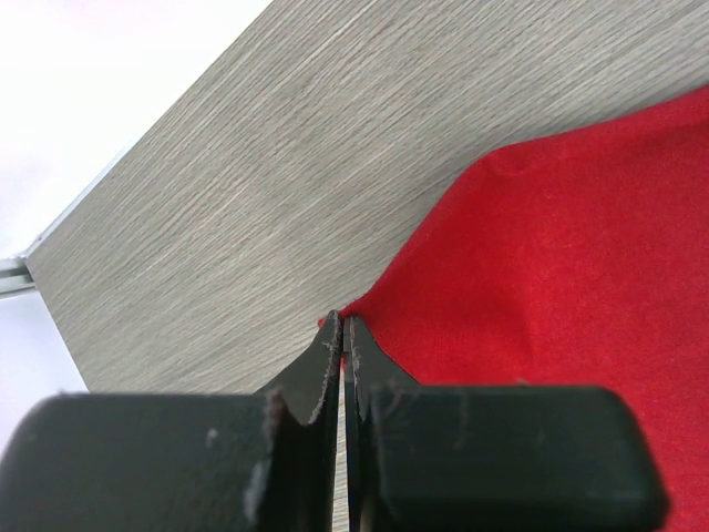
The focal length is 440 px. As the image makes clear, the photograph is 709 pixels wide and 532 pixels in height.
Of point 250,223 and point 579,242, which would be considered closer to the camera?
point 579,242

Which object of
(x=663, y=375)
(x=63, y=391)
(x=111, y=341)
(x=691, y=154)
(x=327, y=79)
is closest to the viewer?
(x=691, y=154)

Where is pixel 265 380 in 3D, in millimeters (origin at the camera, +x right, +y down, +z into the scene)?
(-63, 79, 304)

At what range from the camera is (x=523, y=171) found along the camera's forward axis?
0.199 metres

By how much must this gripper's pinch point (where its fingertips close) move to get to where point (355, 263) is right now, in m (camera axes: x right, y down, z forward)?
(0.003, -0.021, 0.109)

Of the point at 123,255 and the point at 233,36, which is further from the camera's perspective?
the point at 123,255

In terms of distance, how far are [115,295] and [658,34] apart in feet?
1.275

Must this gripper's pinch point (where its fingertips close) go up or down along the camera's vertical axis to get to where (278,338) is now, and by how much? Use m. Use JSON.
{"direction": "down", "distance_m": 0.029}

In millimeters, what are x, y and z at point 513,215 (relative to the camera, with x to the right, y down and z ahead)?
(75, -25, 206)

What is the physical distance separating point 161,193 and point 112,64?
0.088 meters

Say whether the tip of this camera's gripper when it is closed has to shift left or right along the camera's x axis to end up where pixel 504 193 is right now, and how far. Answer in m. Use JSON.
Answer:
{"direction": "right", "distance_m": 0.073}

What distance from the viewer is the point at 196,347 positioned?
12.89 inches

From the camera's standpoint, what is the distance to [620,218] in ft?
0.629

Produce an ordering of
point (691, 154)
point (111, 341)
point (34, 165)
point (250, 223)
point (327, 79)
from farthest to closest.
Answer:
point (111, 341) > point (34, 165) > point (250, 223) > point (327, 79) > point (691, 154)

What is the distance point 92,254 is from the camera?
359 millimetres

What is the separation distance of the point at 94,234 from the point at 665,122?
386 mm

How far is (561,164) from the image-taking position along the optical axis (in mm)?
193

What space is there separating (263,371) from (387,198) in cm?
15.1

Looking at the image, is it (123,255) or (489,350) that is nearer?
(489,350)

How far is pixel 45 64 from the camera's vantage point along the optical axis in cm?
23.8

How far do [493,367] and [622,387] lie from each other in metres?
0.060

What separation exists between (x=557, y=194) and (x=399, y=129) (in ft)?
0.287

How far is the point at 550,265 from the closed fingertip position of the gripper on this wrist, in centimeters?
11.4

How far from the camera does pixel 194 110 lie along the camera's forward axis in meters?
0.288

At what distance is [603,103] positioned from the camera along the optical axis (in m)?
0.192

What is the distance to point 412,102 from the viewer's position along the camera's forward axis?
0.227m

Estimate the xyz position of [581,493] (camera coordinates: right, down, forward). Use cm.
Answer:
(1.5, 1.5, 3.0)
